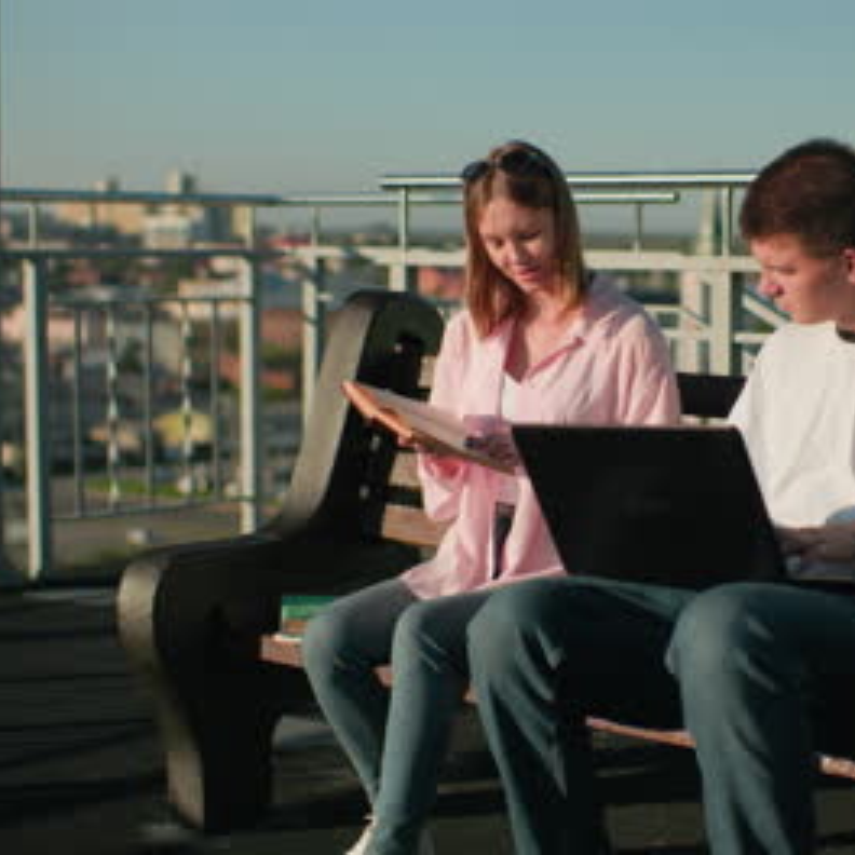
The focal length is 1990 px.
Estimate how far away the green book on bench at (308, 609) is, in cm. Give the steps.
Edges: (280, 603), (333, 602)
Real size ≈ 9.5 cm
Apparent size = √((333 - 280)² + (603 - 602)²) = 53 px
Depth = focal length × real size / apparent size = 1990 × 9.5 / 53 = 356.7 cm
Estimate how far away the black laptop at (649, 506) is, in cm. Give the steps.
Edges: (513, 429), (782, 579)
Real size ≈ 42.6 cm
Apparent size = √((782 - 513)² + (579 - 429)²) = 308 px
Depth = focal length × real size / apparent size = 1990 × 42.6 / 308 = 275.2 cm
